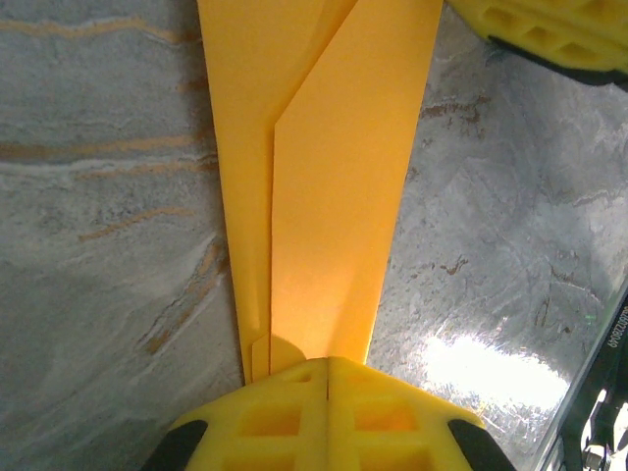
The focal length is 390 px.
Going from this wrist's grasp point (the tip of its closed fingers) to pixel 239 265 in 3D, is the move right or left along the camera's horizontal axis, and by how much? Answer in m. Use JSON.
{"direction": "left", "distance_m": 0.017}

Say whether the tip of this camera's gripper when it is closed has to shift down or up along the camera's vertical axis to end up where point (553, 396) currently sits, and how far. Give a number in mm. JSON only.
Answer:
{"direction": "down", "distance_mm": 57}

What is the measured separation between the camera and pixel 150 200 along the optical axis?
64mm

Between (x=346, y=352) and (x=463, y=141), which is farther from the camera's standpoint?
(x=463, y=141)

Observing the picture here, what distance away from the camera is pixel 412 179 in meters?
0.108

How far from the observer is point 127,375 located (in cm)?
6.6

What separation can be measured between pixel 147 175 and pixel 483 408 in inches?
6.25

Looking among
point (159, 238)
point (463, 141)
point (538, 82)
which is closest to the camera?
point (159, 238)

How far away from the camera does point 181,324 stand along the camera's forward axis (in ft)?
0.231

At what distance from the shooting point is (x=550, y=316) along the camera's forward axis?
19.5 centimetres

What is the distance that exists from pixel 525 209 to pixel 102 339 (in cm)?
15.6

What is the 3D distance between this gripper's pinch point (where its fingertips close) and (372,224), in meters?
0.040

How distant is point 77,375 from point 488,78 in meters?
0.137

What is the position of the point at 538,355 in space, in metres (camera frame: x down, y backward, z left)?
(0.060, -0.191, -0.110)

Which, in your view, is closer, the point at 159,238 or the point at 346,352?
the point at 159,238

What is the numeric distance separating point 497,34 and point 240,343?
112 millimetres

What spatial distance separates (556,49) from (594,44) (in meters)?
0.011

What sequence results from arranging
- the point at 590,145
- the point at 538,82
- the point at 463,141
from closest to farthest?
the point at 463,141 → the point at 538,82 → the point at 590,145

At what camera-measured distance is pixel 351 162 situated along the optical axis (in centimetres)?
8.8

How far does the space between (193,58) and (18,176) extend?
0.107 feet

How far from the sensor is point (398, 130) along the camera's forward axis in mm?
97

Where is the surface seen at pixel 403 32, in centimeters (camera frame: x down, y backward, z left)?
(-5.0, -9.3, -2.1)

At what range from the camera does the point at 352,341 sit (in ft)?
0.319

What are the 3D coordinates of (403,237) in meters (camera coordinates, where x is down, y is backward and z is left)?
(0.001, -0.109, -0.024)

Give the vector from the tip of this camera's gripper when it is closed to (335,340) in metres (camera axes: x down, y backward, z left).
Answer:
(-0.010, 0.000, -0.003)

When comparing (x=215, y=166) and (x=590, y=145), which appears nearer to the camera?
(x=215, y=166)

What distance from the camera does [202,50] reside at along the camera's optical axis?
6.6 centimetres
